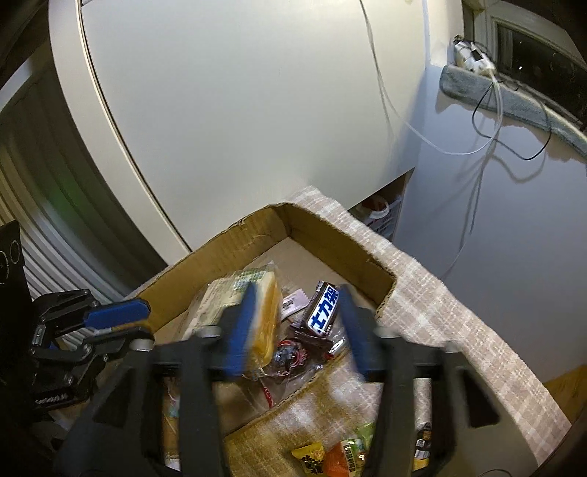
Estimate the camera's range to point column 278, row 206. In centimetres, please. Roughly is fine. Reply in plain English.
I'd say 26 cm.
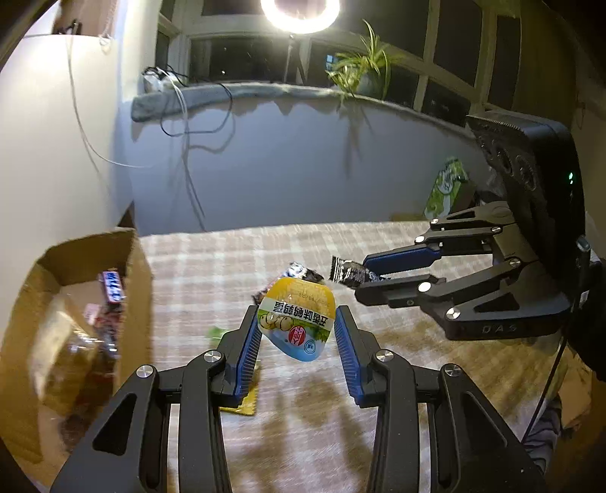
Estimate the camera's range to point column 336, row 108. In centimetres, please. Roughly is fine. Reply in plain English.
I'd say 59 cm.
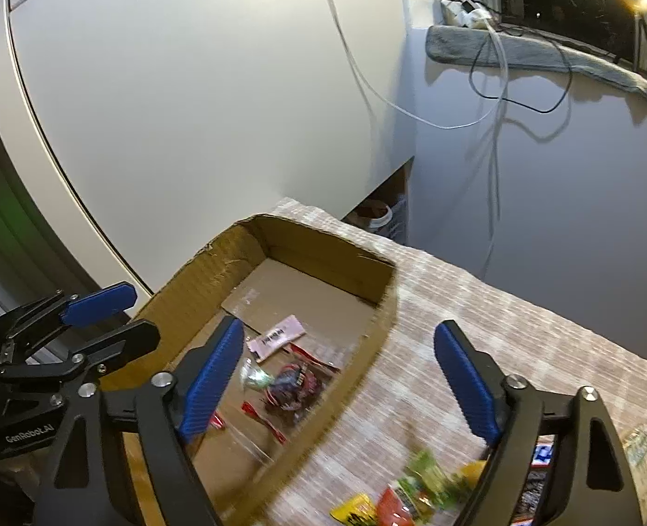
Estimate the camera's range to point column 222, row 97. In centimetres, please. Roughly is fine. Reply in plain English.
I'd say 27 cm.
